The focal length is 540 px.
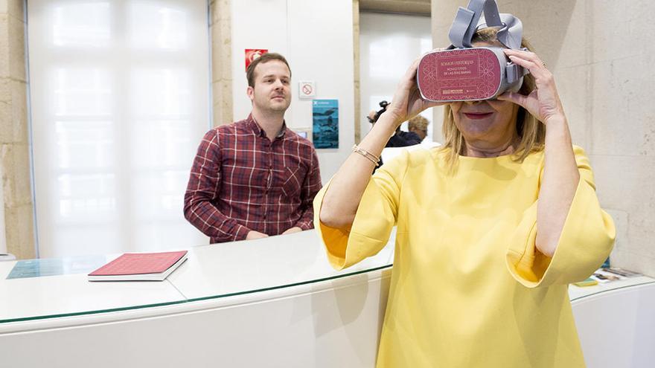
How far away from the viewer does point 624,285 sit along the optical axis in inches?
77.0

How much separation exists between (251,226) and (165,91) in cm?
272

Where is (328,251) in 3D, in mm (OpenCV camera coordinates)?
(3, 157, 1249)

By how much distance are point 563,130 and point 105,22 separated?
14.6 ft

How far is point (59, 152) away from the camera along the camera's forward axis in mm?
4586

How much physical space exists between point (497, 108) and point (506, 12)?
68.2 inches

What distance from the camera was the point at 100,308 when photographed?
1.12m

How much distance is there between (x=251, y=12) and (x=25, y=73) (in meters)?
1.92

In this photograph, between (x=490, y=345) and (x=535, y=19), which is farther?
(x=535, y=19)

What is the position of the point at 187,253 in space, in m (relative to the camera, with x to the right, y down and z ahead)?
(-0.43, 0.21, 1.67)

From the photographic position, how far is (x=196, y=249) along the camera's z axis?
1.75 m

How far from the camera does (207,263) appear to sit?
153 centimetres

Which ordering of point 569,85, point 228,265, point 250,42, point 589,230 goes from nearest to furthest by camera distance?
point 589,230
point 228,265
point 569,85
point 250,42

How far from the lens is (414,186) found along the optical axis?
1236mm

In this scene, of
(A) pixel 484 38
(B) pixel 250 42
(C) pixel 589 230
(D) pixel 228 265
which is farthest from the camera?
(B) pixel 250 42

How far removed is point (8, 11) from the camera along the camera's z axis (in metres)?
4.04

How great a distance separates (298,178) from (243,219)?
35 centimetres

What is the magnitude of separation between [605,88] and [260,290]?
66.6 inches

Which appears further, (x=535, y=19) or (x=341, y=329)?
(x=535, y=19)

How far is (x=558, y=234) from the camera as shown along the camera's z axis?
101cm

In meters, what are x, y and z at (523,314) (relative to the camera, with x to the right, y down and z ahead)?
(0.40, 0.27, 1.11)

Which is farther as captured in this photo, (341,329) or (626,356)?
(626,356)

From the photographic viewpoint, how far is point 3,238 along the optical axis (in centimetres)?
414
